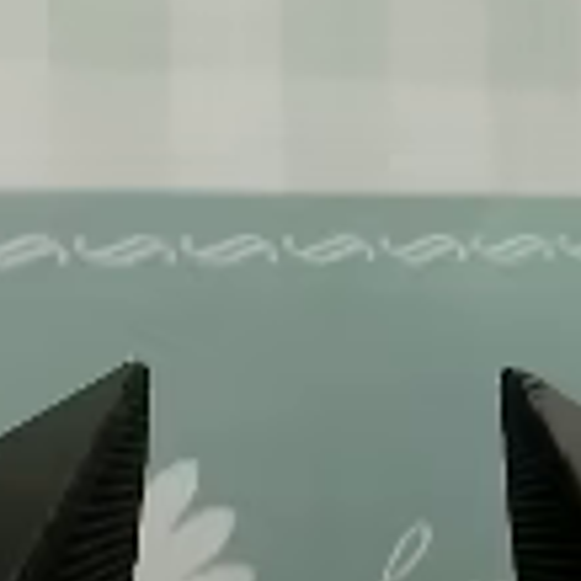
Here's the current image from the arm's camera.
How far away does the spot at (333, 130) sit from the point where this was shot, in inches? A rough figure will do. It's about 17 inches away.
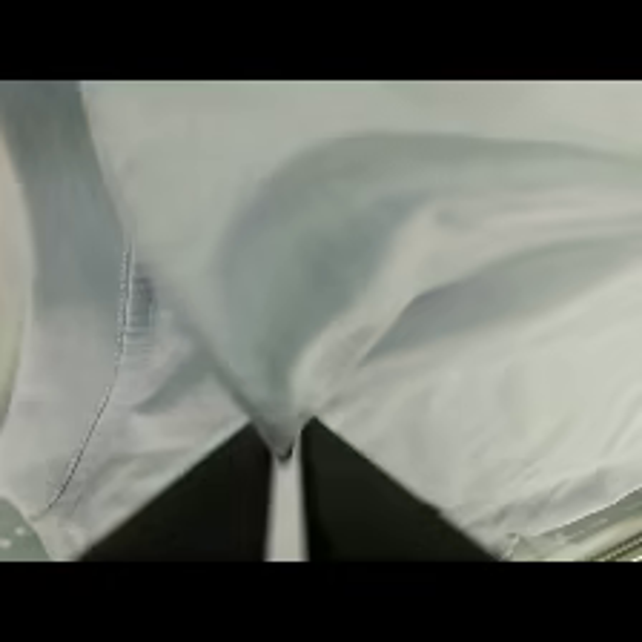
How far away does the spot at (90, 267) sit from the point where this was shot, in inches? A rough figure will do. It's about 7 inches away.
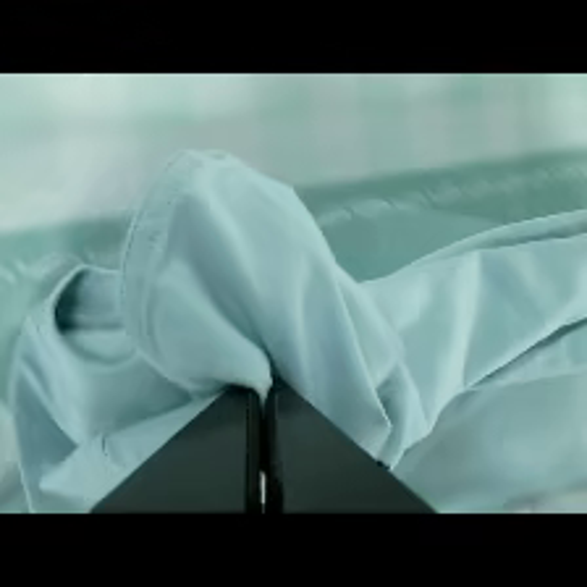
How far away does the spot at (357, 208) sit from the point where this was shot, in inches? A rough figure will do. It's about 16 inches away.
